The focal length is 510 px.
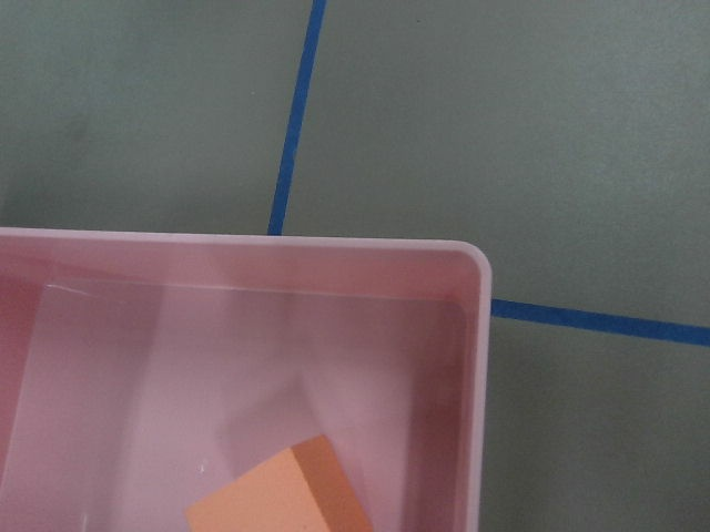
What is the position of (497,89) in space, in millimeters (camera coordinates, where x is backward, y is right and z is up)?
(-324, 90, 111)

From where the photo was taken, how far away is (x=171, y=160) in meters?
0.369

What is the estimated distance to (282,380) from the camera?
316 mm

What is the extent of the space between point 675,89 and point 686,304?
0.127m

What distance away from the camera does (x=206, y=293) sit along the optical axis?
34.0 cm

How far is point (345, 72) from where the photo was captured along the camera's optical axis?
1.152 ft

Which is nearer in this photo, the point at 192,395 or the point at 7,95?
the point at 192,395

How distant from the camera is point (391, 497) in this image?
0.947 feet

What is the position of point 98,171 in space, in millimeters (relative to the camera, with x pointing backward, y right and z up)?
(-382, -192, 69)

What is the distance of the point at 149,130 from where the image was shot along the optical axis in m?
0.379

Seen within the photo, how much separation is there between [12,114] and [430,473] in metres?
0.419

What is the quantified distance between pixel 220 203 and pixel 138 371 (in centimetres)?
12.5

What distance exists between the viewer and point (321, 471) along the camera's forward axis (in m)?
0.264

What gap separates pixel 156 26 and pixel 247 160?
0.475 feet

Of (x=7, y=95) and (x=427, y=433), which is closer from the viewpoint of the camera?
(x=427, y=433)

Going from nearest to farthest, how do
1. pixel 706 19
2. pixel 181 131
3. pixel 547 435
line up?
1. pixel 547 435
2. pixel 706 19
3. pixel 181 131

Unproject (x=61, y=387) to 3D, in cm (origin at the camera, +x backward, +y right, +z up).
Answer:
(-35.0, -20.1, -8.5)

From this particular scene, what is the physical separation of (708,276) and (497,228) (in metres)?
0.114

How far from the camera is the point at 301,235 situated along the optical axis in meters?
0.334

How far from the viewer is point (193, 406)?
1.068 feet

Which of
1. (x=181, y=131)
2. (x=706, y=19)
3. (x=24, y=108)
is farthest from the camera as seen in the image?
(x=24, y=108)

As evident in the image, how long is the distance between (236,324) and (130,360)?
7.9 centimetres

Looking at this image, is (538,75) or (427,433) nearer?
(427,433)
